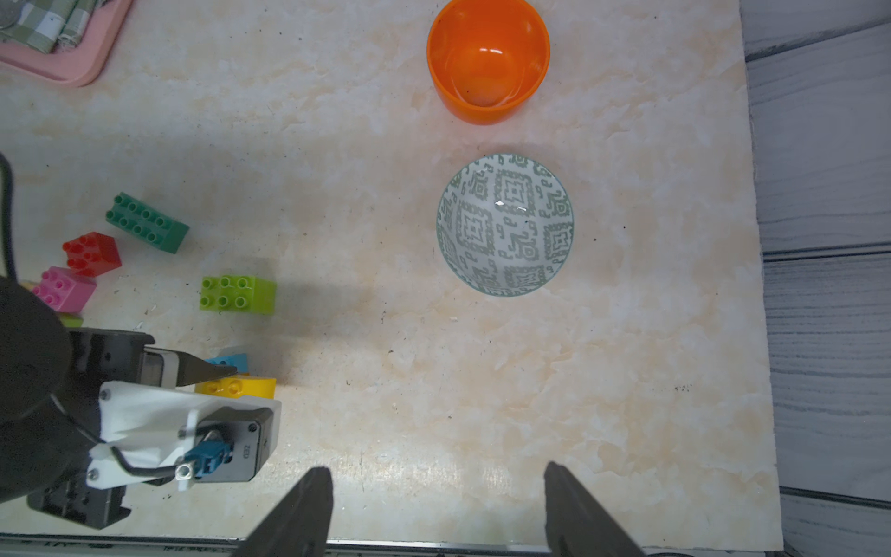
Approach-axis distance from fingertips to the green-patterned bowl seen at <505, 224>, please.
23.6 cm.
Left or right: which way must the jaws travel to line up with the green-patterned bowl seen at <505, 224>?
Right.
